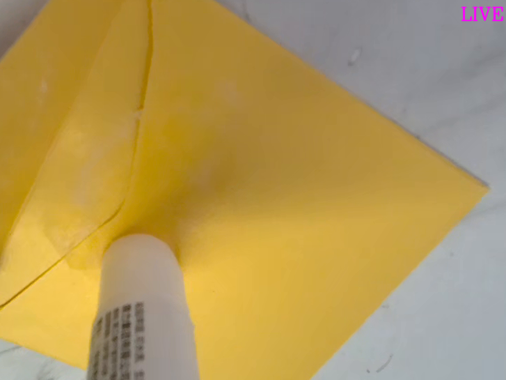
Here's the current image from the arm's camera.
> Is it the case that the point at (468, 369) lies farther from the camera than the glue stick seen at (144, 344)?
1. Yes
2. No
1
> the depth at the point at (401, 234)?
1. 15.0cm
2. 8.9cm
1
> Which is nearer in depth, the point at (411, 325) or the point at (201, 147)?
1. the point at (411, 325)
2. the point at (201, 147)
2
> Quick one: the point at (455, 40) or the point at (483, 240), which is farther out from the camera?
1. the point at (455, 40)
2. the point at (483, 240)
2
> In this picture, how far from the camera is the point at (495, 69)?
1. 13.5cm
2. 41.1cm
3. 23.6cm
1
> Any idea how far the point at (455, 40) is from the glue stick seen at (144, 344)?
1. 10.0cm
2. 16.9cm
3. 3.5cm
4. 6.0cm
1
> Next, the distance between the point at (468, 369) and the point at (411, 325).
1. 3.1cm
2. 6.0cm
1
